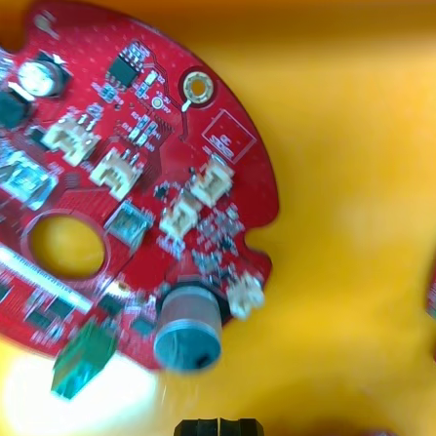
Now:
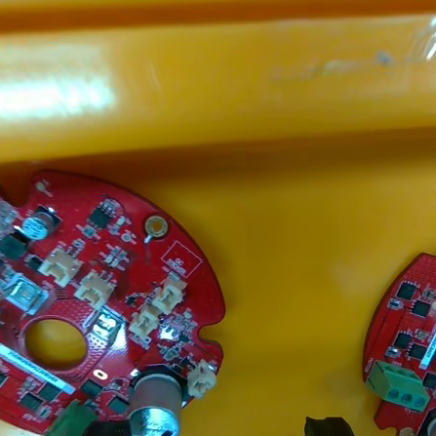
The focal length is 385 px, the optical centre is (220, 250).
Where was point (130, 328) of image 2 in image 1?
[160, 226]
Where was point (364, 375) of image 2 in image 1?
[427, 302]
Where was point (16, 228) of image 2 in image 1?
[11, 86]
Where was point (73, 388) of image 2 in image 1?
[89, 305]
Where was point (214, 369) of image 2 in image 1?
[260, 285]
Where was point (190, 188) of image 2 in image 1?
[238, 50]
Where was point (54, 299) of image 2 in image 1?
[63, 189]
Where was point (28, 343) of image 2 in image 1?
[34, 247]
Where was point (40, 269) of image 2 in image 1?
[45, 139]
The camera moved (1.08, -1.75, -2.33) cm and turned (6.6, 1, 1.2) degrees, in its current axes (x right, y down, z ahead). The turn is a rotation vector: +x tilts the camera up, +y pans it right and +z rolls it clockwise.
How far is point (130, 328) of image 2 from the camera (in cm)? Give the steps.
Same point in image 1: (160, 226)
Lens distortion: small
Corrected for the turn = (160, 226) rotated by (-6.6, -1, -1.2) degrees = (153, 272)
Disparity in y = 272 - 328 = -56 px
Pixels from centre = 272 - 250 = 22 px
Depth = (focal length × move down - pixels from centre × move ahead) / disparity = (385 × (-1.75) - 22 × (-2.33)) / (-56) = (-673.75 - (-51.26)) / (-56) = -622.49 / (-56) = 11.1 cm
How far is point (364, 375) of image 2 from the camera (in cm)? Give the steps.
Same point in image 1: (427, 302)
Lens distortion: small
Corrected for the turn = (427, 302) rotated by (-6.6, -1, -1.2) degrees = (424, 343)
Disparity in x = 424 - 364 = 60 px
Pixels from centre = 424 - 220 = 204 px
Depth = (focal length × move right - pixels from centre × move ahead) / disparity = (385 × 1.08 - 204 × (-2.33)) / 60 = (415.8 - (-475.32)) / 60 = 891.12 / 60 = 14.9 cm
